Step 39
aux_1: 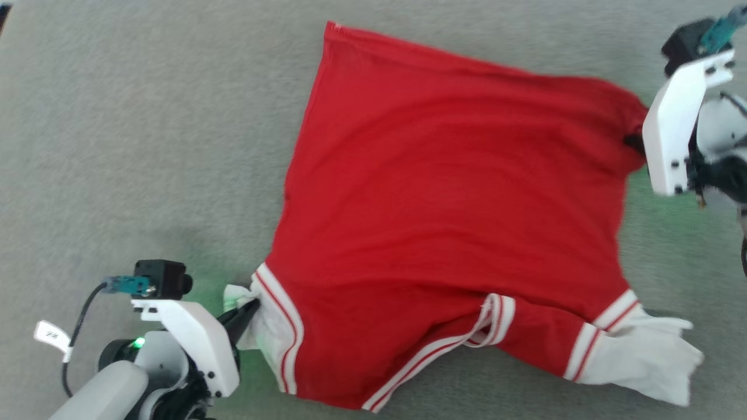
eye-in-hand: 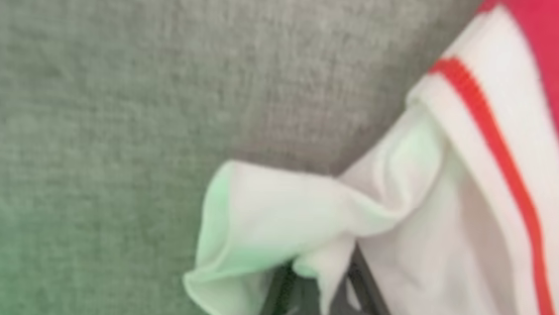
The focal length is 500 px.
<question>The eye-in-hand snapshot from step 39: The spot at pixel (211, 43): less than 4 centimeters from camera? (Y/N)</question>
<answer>N</answer>
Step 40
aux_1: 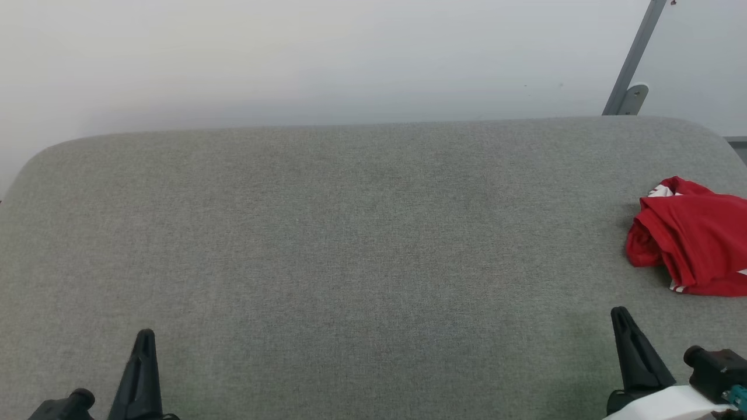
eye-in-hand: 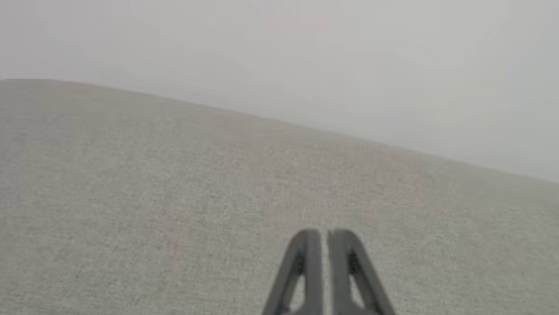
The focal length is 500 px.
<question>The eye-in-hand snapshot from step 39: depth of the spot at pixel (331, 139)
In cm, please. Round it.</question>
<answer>8 centimeters</answer>
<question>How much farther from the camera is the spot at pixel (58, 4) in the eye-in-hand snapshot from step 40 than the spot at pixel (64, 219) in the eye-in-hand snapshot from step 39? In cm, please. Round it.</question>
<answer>54 centimeters</answer>
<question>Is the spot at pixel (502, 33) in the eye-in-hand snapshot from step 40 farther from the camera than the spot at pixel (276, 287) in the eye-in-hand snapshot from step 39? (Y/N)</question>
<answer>Y</answer>
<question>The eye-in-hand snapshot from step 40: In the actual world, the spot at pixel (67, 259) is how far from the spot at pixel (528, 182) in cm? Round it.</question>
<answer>38 centimeters</answer>
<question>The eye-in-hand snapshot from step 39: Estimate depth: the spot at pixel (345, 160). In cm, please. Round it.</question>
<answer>8 centimeters</answer>
